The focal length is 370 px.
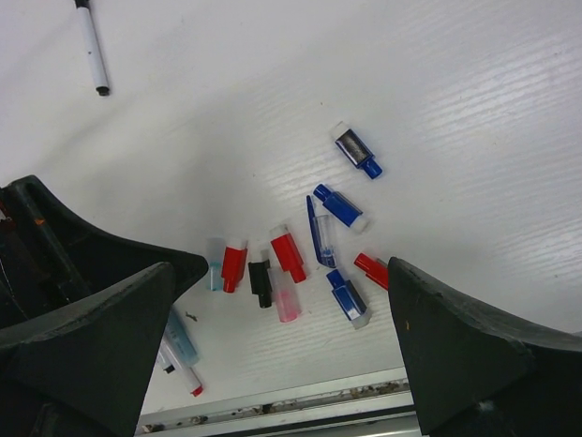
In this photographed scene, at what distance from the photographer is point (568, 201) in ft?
0.656

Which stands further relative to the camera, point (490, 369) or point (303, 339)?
point (303, 339)

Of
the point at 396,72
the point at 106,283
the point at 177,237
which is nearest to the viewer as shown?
the point at 106,283

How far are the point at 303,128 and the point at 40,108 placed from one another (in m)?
0.253

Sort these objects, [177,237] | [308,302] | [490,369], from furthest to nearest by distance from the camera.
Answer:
[177,237] > [308,302] > [490,369]

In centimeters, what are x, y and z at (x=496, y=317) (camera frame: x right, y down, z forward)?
(4.9, 2.3, 8.6)

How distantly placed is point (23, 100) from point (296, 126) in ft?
0.886

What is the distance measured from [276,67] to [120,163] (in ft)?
0.505

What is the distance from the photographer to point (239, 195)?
27.0cm

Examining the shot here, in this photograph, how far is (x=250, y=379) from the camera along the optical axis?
0.280 meters

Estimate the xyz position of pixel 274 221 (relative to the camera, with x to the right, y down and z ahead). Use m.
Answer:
(-0.012, 0.002, 0.262)

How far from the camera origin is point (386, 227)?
0.772 ft

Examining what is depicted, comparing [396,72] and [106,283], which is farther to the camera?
[396,72]

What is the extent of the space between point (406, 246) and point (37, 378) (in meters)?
0.203

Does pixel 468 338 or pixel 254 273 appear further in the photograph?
pixel 254 273

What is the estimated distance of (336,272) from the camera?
0.796ft

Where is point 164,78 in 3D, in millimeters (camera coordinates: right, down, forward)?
(-97, -108, 285)

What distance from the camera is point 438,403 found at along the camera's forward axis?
9.8 cm

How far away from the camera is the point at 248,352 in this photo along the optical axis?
0.914 feet

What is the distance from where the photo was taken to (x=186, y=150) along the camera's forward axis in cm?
28.3

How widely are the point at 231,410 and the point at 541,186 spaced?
0.940 ft

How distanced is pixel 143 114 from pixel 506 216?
0.267 m

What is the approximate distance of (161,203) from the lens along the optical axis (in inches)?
11.63
